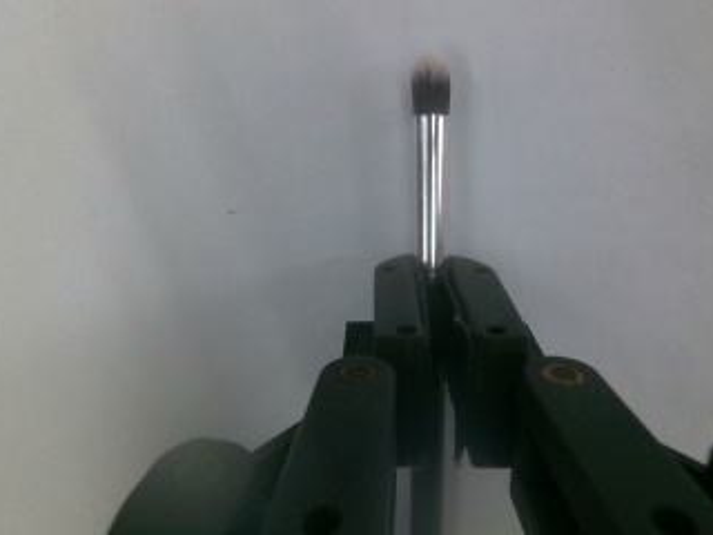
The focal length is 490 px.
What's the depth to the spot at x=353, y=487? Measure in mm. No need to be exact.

50 millimetres

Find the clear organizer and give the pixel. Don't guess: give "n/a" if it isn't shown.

n/a

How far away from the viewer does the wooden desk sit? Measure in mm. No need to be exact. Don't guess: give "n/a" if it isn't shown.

n/a

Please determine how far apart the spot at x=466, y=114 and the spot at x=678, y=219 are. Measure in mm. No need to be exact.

51 millimetres

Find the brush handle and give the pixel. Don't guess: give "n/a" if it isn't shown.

x=431, y=261

